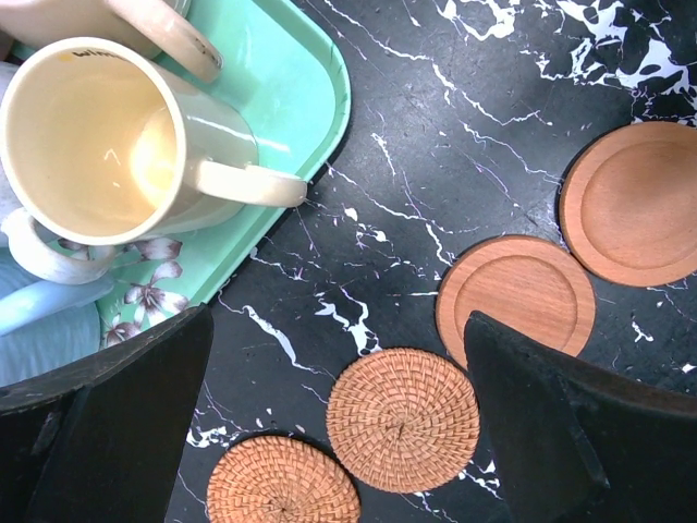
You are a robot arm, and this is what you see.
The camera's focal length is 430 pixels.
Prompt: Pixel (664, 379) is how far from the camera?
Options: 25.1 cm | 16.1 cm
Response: 25.1 cm

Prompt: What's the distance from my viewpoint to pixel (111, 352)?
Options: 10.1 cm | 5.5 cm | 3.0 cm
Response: 10.1 cm

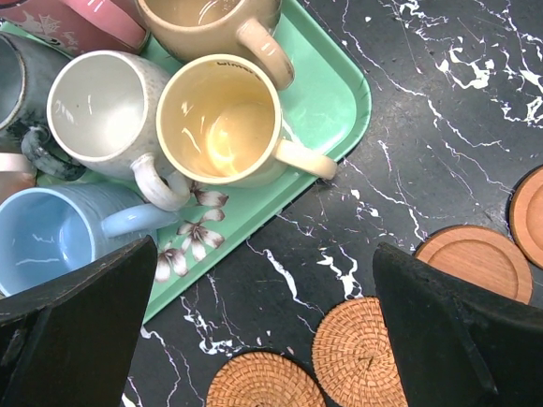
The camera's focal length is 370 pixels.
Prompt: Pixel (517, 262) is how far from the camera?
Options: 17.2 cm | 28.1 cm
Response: 28.1 cm

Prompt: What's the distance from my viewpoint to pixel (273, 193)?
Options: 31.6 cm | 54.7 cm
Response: 31.6 cm

